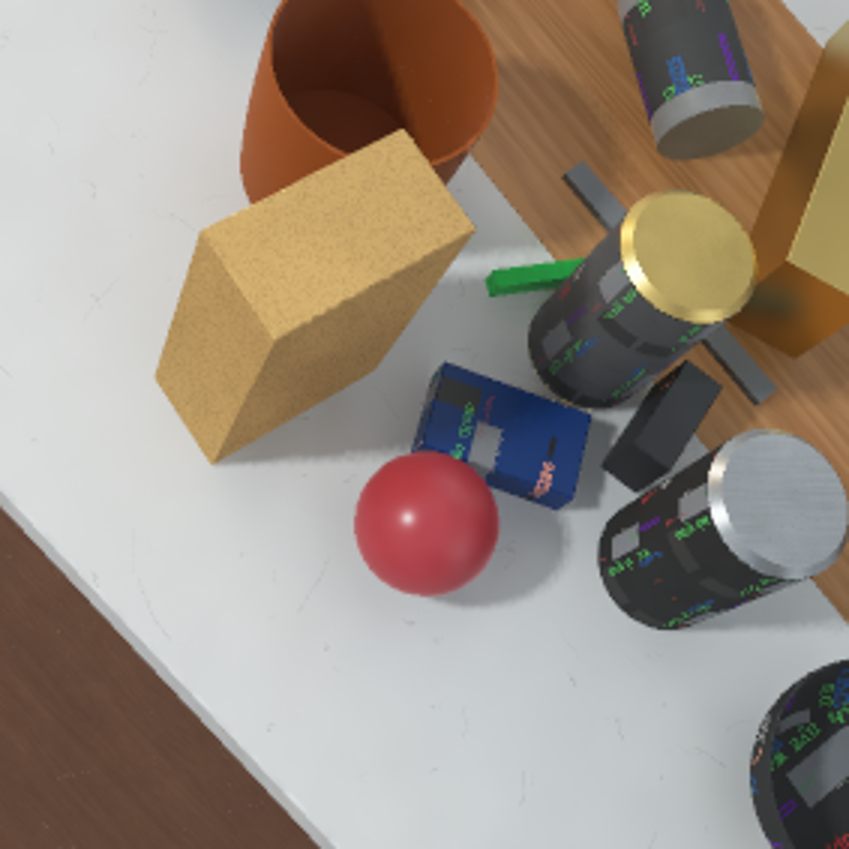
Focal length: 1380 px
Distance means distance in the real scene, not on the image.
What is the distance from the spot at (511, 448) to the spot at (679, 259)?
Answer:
0.12 m
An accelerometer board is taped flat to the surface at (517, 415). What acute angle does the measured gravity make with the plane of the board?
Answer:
90 deg
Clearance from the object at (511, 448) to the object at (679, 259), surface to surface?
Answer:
0.01 m
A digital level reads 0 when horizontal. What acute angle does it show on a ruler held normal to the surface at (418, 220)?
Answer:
90 deg
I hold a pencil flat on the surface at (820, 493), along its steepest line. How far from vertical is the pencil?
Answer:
90 deg
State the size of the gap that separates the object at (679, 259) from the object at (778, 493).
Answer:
0.05 m
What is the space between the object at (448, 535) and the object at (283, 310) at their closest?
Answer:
0.05 m
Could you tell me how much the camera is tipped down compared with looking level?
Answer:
64 deg
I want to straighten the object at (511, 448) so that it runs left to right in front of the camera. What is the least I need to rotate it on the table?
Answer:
15 deg
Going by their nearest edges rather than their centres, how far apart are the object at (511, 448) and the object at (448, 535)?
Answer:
0.01 m
